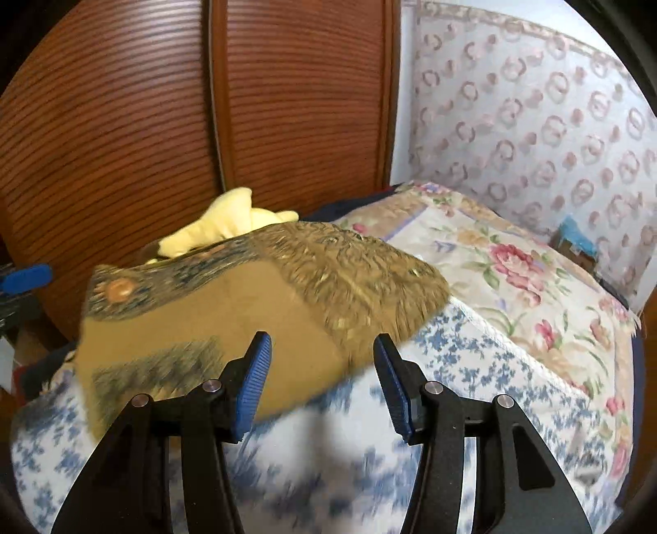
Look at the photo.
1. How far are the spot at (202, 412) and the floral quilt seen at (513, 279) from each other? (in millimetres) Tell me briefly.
Approximately 907 mm.
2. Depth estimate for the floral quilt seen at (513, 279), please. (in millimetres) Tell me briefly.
665 mm or so.
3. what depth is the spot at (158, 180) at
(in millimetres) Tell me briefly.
Depth: 513 mm.
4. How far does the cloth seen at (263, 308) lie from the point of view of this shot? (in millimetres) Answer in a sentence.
It's 165 mm away.
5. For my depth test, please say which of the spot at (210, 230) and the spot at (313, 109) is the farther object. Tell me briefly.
the spot at (313, 109)
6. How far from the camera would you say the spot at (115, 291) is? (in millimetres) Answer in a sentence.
The spot at (115, 291) sits about 180 mm away.
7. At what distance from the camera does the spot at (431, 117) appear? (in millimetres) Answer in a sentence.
I'd estimate 1507 mm.
